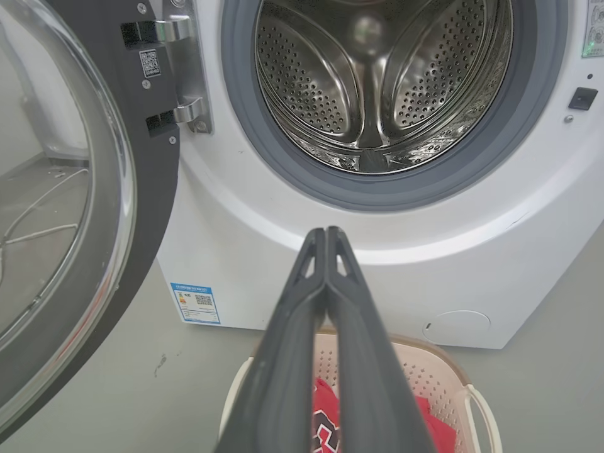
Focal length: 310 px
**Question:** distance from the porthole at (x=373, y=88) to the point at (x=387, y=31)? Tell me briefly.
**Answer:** About 116 mm apart.

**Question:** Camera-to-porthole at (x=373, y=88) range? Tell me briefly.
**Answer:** The depth is 681 mm.

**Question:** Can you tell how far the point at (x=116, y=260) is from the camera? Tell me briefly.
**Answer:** Roughly 218 mm.

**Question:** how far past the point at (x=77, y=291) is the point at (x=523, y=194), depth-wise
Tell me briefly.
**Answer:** About 125 mm further away.

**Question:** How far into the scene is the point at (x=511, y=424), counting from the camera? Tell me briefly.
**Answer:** Looks like 479 mm.

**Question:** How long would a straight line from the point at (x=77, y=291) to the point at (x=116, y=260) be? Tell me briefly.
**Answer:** I'd say 51 mm.

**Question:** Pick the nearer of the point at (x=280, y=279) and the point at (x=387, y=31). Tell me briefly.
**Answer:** Looks like the point at (x=280, y=279).

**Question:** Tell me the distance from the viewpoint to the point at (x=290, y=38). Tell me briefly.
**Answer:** It's 633 mm away.

